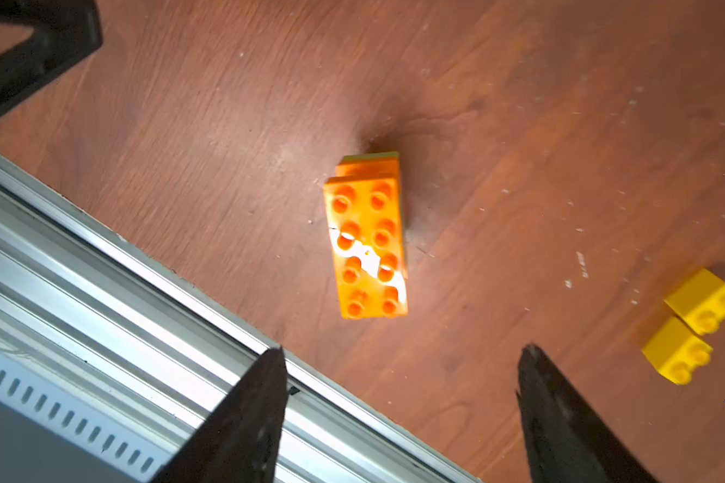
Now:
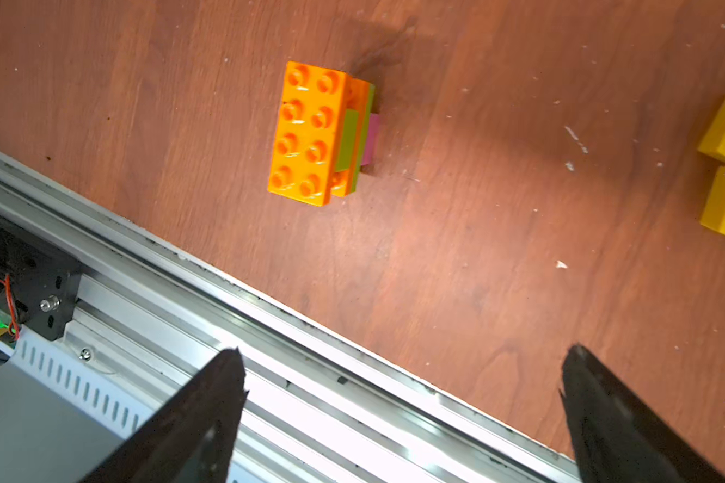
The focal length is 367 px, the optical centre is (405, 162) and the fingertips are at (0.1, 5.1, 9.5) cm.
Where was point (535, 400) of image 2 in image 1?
[471, 442]
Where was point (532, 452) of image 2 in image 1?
[455, 472]
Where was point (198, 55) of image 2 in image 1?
[202, 33]
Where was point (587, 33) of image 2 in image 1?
[627, 182]
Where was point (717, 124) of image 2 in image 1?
[687, 288]
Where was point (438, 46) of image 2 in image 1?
[495, 140]
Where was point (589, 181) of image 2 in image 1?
[578, 299]
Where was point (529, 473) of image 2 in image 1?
[448, 482]
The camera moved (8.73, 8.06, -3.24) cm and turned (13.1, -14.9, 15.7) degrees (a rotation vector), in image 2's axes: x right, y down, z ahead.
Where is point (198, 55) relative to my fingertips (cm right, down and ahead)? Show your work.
Same point in image 1: (202, 33)
Lens distortion: small
Without the rotation = (202, 33) rotated by (-13.1, 14.9, -15.7) degrees = (305, 168)
Parallax in y = 168 - 55 = 113 px
Pixels from centre = 168 - 162 = 6 px
Depth = (focal length * move down - pixels from centre * move ahead) / parallax = (367 * 8.06 - 6 * (-3.24)) / 113 = (2958.02 - (-19.44)) / 113 = 2977.46 / 113 = 26.3 cm
Right of the camera: about -14.8 cm
Down from the camera: about -7.1 cm
From the fingertips = (right, down, depth) - fingertips = (-14.8, -7.1, 26.3) - (0.1, 5.1, 9.5) = (-14.9, -12.2, 16.8) cm
Between the fingers? no
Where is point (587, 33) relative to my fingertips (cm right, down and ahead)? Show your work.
Same point in image 1: (627, 182)
Lens distortion: small
Without the rotation = (627, 182) rotated by (-13.1, 14.9, -15.7) degrees = (802, 189)
Parallax in x = 802 - 587 = 215 px
Pixels from centre = 802 - 405 = 397 px
Depth = (focal length * move right - pixels from centre * move ahead) / parallax = (367 * 8.73 - 397 * (-3.24)) / 215 = (3203.91 - (-1286.28)) / 215 = 4490.19 / 215 = 20.9 cm
Right of the camera: about 10.4 cm
Down from the camera: about -6.8 cm
From the fingertips = (right, down, depth) - fingertips = (10.4, -6.8, 20.9) - (0.1, 5.1, 9.5) = (10.3, -11.9, 11.4) cm
Between the fingers? no
